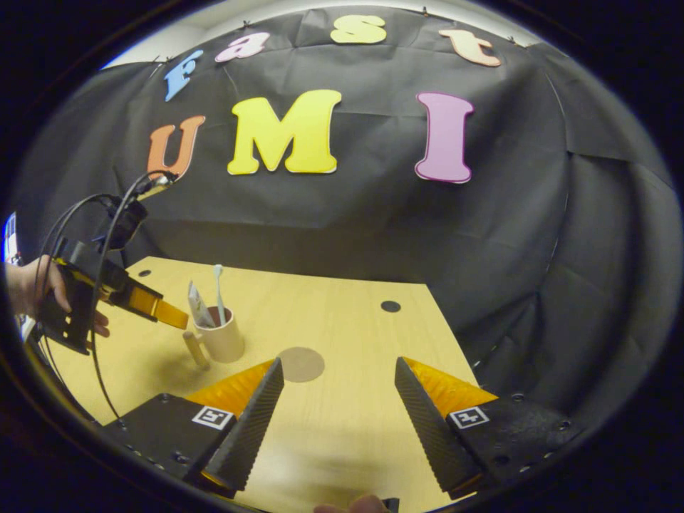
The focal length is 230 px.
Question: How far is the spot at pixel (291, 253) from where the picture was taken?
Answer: 69.1 centimeters

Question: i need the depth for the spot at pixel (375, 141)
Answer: 52.8 centimeters

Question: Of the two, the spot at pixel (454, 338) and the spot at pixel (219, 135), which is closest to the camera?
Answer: The spot at pixel (454, 338)

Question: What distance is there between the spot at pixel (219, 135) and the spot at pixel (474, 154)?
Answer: 77.5 centimeters

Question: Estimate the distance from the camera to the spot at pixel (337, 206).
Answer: 61.6 centimeters

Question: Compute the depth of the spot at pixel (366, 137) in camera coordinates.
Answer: 52.9 centimeters

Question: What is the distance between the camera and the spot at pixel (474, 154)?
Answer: 49.1 centimeters

